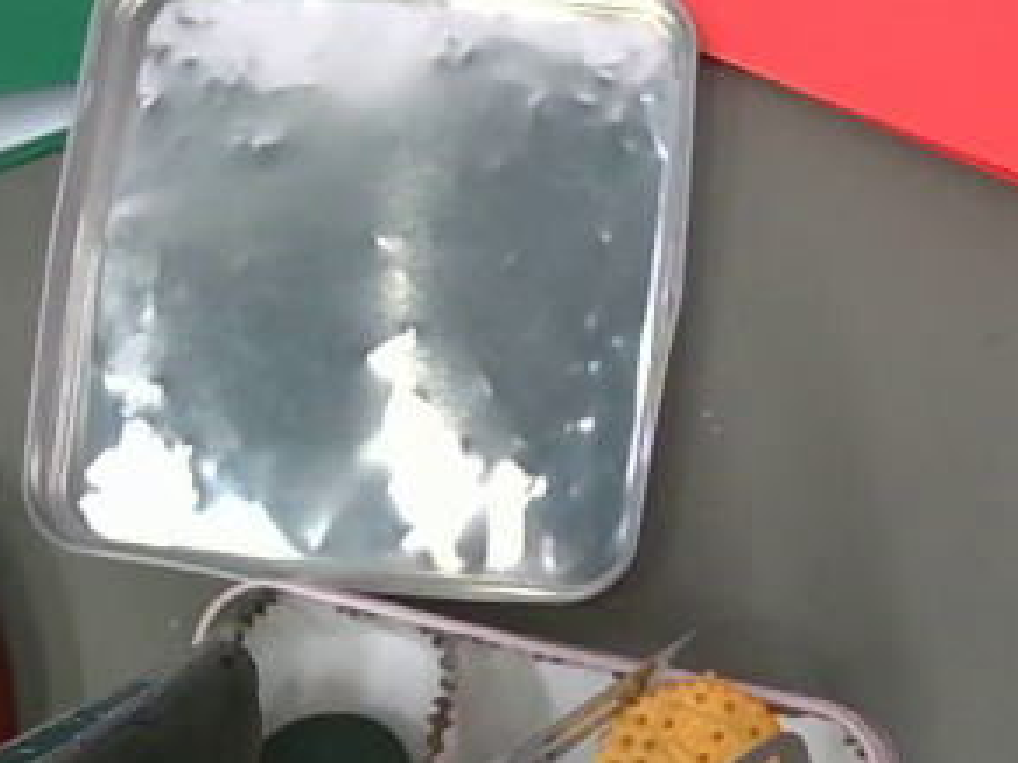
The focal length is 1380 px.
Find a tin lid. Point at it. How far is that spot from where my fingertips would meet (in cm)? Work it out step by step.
Where the fingertips would meet: pixel (661, 670), depth ~ 14.9 cm
Tin lid: pixel (372, 229), depth ~ 40.6 cm
Ahead = object depth - fingertip depth = 40.6 - 14.9 = 25.7 cm
Right of the fingertips ~ -9.2 cm
Down from the fingertips ~ -9.6 cm
Straight-line distance = sqrt(ahead**2 + right**2 + down**2) = sqrt(25.7**2 + (-9.2)**2 + (-9.6)**2) = 28.9 cm
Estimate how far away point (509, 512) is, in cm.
39.1
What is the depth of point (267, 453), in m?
0.401
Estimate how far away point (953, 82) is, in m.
0.373
